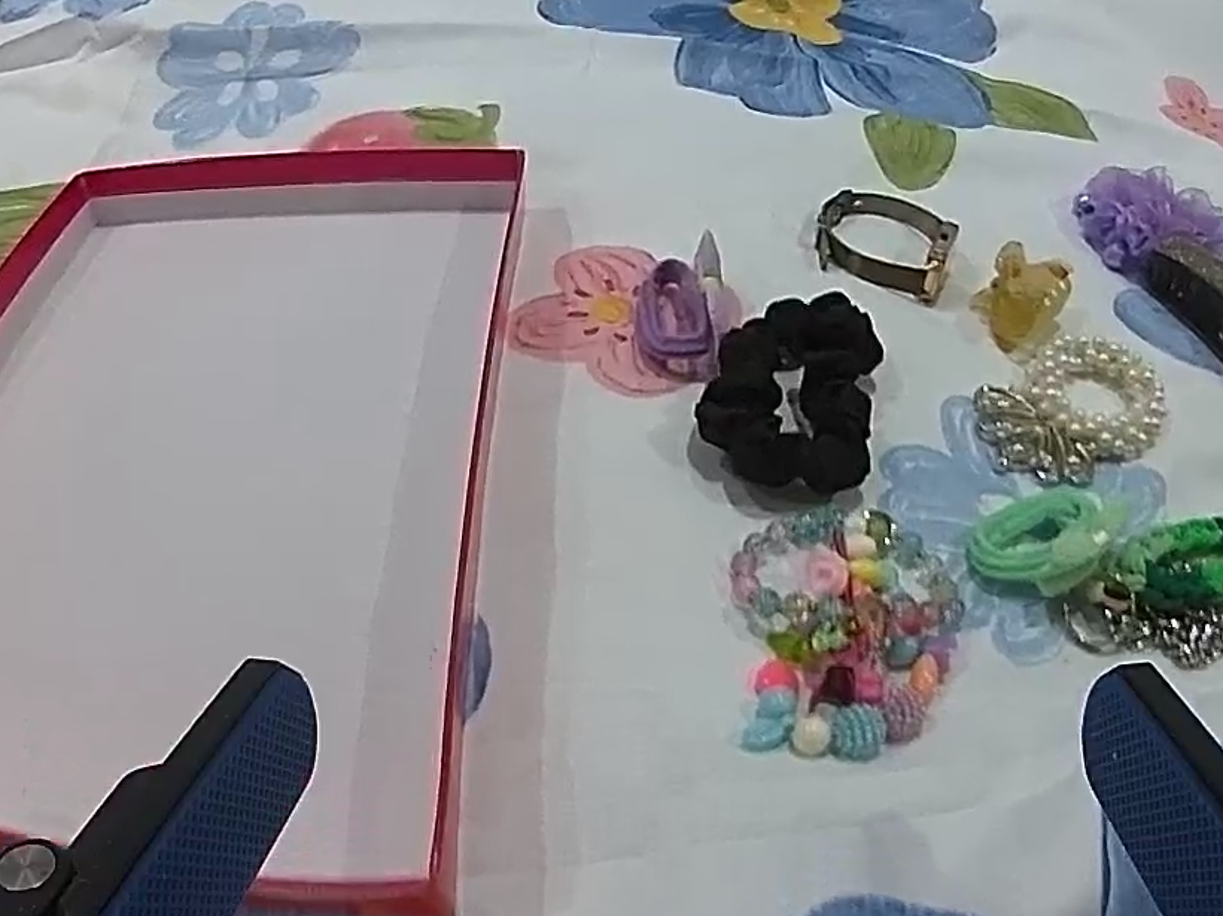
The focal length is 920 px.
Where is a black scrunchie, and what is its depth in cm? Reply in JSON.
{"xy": [820, 338], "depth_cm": 30.8}
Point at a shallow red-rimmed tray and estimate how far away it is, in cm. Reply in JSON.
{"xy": [191, 440], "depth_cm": 26.6}
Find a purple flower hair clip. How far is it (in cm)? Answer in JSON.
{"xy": [1126, 210], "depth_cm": 40.6}
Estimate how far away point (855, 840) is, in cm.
19.6
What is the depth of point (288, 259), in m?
0.337
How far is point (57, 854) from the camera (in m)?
0.064
